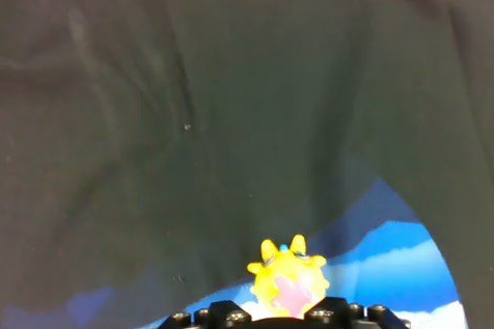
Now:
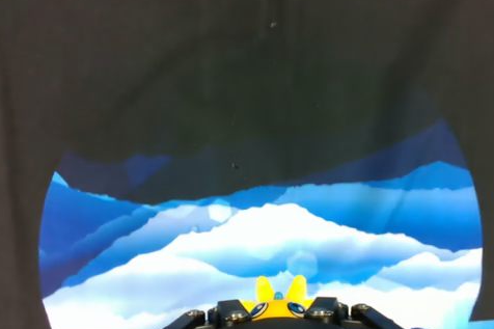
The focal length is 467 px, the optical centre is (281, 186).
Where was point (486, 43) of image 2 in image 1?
[405, 92]
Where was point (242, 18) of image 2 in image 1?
[151, 129]
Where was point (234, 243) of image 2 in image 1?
out of view
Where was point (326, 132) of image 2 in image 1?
[265, 221]
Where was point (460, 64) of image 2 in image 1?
[384, 120]
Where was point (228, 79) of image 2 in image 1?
[152, 193]
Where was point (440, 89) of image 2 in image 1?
[370, 150]
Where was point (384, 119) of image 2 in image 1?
[321, 194]
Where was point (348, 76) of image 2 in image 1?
[273, 160]
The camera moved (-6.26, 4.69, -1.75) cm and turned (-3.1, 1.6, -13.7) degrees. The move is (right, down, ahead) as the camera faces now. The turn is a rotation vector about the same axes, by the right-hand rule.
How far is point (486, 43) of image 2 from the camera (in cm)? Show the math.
Match in image 1: (405, 92)
Lens distortion: small
With the camera's turn undone = (405, 92) rotated by (3.1, -1.6, 13.7) degrees = (414, 97)
Parallax in x = 414 − 486 = -72 px
Pixels from centre = 414 − 281 = 133 px
Depth = (focal length × move right − pixels from centre × move ahead) / parallax = (467 × (-6.26) − 133 × (-1.75)) / (-72) = (-2923.42 − (-232.75)) / (-72) = -2690.67 / (-72) = 37.4 cm
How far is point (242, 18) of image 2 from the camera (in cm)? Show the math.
Match in image 1: (151, 129)
Lens distortion: small
With the camera's turn undone = (151, 129) rotated by (3.1, -1.6, 13.7) degrees = (156, 71)
Parallax in x = 156 − 242 = -86 px
Pixels from centre = 156 − 281 = -125 px
Depth = (focal length × move right − pixels from centre × move ahead) / parallax = (467 × (-6.26) − (-125) × (-1.75)) / (-86) = (-2923.42 − 218.75) / (-86) = -3142.17 / (-86) = 36.5 cm
